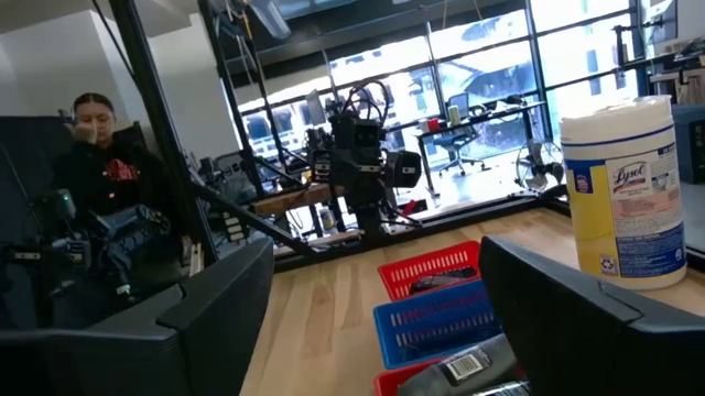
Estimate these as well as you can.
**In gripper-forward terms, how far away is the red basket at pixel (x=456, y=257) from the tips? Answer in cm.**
37 cm

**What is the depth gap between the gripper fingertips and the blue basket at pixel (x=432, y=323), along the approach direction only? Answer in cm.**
24 cm

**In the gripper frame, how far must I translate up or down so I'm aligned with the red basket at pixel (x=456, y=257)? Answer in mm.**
down by 213 mm

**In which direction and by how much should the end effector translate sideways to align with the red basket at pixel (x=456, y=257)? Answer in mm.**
right by 143 mm

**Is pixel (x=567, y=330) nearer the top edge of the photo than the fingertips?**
no

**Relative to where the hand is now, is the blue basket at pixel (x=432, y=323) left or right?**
right

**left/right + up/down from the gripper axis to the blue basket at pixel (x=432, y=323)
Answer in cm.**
right by 8 cm, down by 23 cm

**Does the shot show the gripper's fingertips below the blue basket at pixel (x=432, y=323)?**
no

